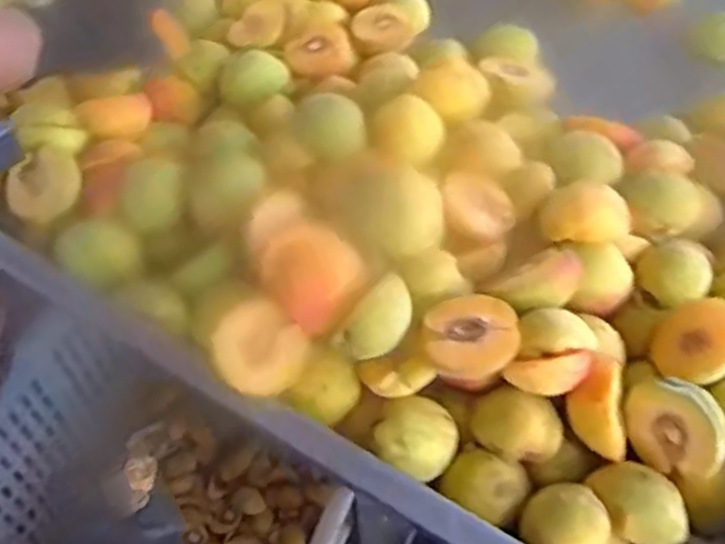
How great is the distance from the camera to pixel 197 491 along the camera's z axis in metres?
0.891

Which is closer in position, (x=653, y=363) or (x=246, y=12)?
(x=653, y=363)

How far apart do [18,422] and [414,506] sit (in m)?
0.471

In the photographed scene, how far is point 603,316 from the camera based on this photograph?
55.0cm

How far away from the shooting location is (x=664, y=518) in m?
0.459

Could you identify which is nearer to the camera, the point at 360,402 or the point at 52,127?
the point at 360,402

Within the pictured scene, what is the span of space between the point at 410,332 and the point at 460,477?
9.7cm

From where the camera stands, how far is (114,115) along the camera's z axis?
0.615 metres

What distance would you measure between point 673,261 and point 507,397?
0.162 metres

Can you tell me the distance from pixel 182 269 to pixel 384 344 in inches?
6.10

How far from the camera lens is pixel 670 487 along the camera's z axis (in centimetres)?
47.2

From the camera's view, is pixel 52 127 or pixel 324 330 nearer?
pixel 324 330

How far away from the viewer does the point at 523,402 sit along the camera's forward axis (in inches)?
19.32

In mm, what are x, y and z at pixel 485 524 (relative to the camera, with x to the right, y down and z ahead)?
(72, 147, 449)

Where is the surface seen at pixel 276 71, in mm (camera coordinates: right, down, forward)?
(-73, -169, 653)

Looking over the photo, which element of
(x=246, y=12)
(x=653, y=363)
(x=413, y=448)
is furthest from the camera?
(x=246, y=12)

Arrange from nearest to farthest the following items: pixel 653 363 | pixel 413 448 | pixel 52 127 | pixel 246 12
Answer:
pixel 413 448 < pixel 653 363 < pixel 52 127 < pixel 246 12

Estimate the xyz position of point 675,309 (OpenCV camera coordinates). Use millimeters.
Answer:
(216, 26, 532)

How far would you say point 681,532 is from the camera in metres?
0.459

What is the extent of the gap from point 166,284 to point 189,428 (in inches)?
17.37

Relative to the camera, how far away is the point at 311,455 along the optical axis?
478 millimetres

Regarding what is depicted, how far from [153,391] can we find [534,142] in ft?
1.798

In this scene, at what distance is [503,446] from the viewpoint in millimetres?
485
